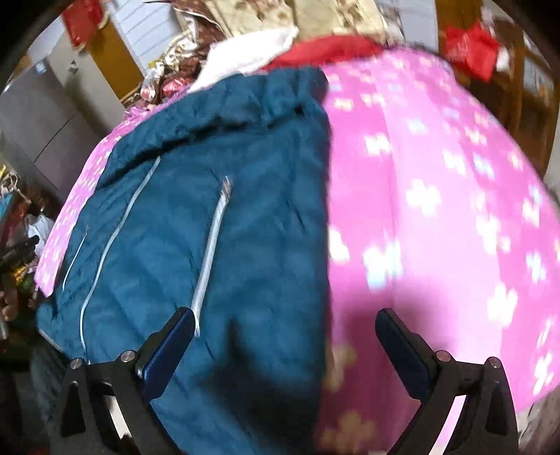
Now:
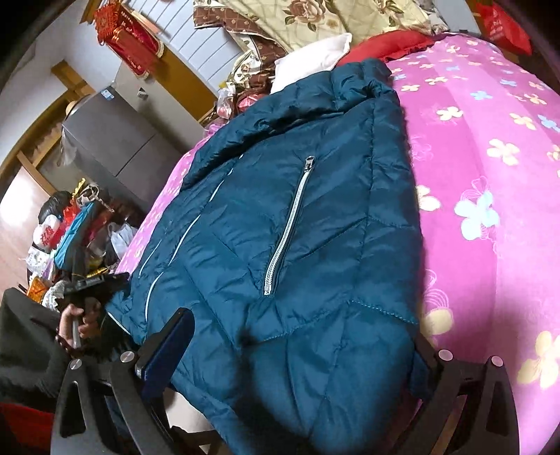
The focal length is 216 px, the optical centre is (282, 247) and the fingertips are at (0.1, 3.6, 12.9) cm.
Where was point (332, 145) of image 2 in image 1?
[252, 171]
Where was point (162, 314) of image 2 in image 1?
[100, 343]
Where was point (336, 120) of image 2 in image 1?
[260, 139]
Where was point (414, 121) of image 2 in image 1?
[339, 148]
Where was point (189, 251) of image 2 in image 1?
[113, 277]
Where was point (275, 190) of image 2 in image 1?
[192, 215]
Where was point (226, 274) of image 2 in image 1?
[154, 309]
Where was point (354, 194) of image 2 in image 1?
[269, 237]
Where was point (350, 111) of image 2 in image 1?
[276, 131]
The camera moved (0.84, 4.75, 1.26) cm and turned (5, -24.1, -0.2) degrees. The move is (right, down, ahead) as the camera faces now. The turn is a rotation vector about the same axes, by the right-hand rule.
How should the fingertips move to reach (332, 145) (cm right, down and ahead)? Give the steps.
Match in image 1: (252, 171)
Lens distortion: too large to triangulate
Depth by eye ≈ 20.8 cm
Right of the camera ≈ 5.4 cm
Down from the camera ≈ -11.0 cm
Offset = (right, down, depth) - fingertips = (5.4, -11.0, 20.8) - (0.1, 3.6, 12.9) = (5.3, -14.6, 7.9) cm
Is that point where the fingertips would close? no
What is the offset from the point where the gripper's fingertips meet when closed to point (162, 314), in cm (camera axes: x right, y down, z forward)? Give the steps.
Match in image 1: (100, 343)
Lens distortion: too large to triangulate
Depth by eye ≈ 18.3 cm
Right of the camera ≈ -11.9 cm
Down from the camera ≈ 6.6 cm
Offset = (right, down, depth) - fingertips = (-11.9, 6.6, 18.3) - (0.1, 3.6, 12.9) = (-12.0, 3.0, 5.4) cm
Is that point where the fingertips would close? no
